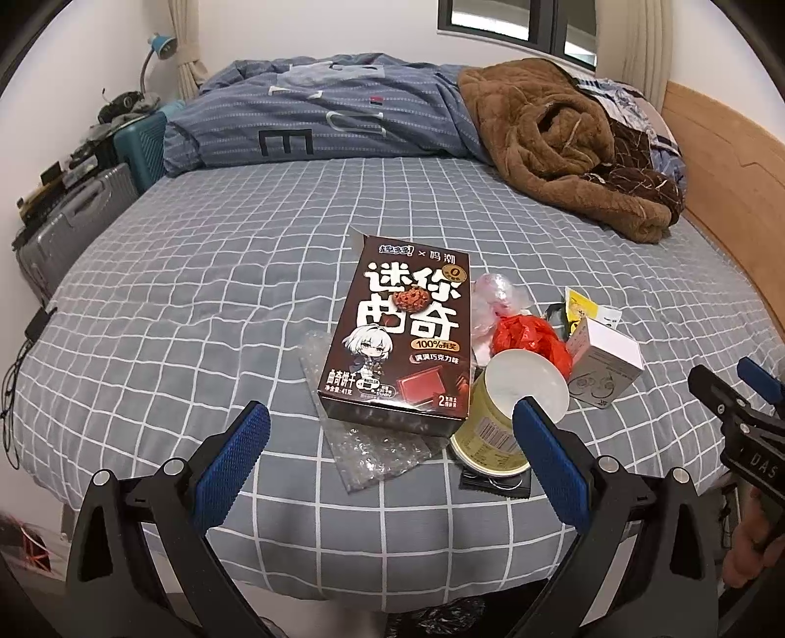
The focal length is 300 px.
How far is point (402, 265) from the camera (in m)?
0.24
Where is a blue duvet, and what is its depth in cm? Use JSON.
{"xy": [319, 113], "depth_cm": 64.5}
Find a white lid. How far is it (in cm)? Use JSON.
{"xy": [527, 380], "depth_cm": 18.7}
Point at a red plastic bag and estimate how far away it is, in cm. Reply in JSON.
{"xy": [532, 336], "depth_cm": 23.4}
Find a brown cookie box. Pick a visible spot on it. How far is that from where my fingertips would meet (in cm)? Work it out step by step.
Where the fingertips would meet: at (389, 401), depth ≈ 13.1 cm
Brown cookie box: at (403, 338), depth ≈ 19.7 cm
Ahead = object depth - fingertip depth = 19.7 - 13.1 = 6.6 cm
Right of the fingertips ≈ 0.9 cm
Down from the fingertips ≈ -2.4 cm
Straight-line distance = sqrt(ahead^2 + right^2 + down^2) = sqrt(6.6^2 + 0.9^2 + (-2.4)^2) = 7.1 cm
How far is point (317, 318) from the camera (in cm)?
31.9
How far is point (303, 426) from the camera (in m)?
0.23
